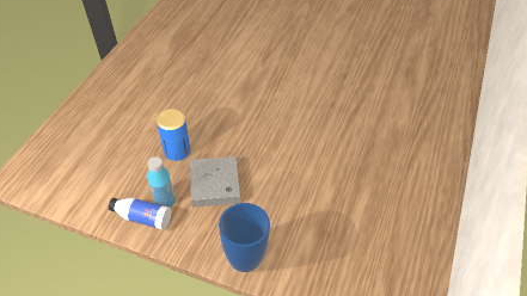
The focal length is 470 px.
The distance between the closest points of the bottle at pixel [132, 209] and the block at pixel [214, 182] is 4.8 cm.
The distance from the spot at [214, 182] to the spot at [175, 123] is 16.1 cm.
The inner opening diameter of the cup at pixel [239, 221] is 8.9 cm.
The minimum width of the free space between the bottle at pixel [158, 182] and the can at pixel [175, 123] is 9.2 cm.
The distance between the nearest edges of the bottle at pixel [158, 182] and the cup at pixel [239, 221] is 16.8 cm.
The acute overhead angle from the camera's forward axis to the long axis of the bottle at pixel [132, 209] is 75 deg.
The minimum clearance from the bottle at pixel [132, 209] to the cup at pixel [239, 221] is 14.6 cm.
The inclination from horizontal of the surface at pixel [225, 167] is 1 deg.
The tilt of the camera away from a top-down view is 40 deg.
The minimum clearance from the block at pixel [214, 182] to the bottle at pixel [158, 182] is 3.9 cm.
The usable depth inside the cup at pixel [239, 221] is 13.5 cm.
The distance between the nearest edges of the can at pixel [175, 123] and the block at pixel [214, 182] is 2.9 cm.
